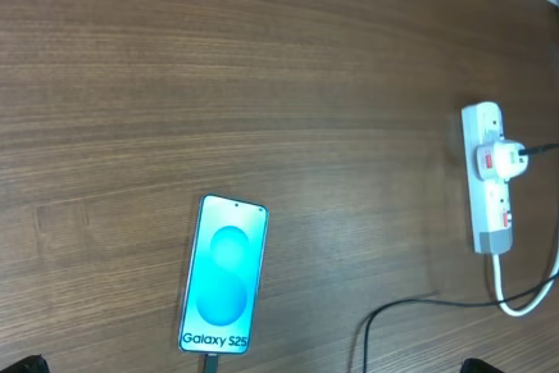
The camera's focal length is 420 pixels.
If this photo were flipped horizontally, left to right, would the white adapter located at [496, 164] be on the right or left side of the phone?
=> left
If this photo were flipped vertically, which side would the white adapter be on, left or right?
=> right
